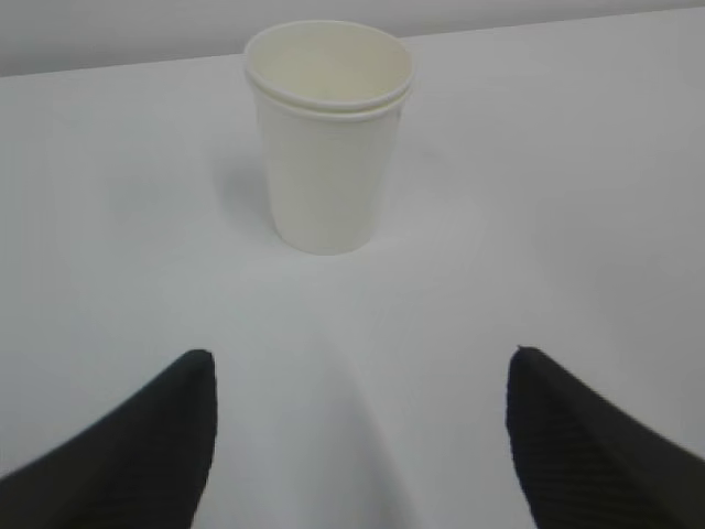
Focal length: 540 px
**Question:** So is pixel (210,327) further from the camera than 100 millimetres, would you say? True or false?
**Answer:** true

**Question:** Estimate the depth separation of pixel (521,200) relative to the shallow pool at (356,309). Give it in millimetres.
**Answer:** shallow pool not found

